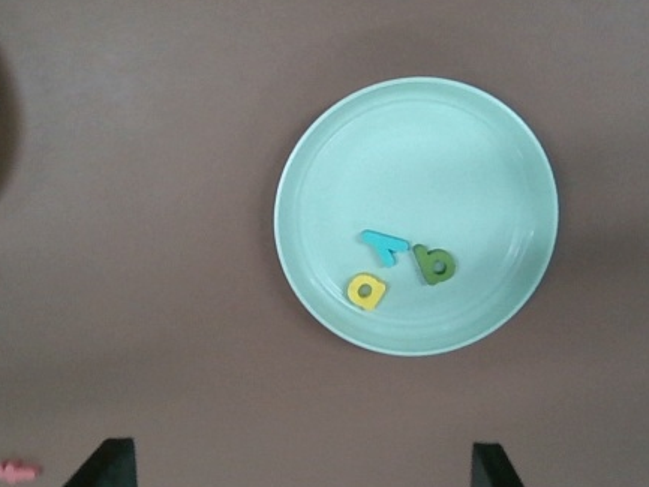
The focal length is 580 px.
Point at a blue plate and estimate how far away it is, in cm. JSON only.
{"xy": [424, 161], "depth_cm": 41.6}
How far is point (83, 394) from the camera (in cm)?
46.5
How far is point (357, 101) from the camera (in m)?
0.391
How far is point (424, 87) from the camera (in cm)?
38.9
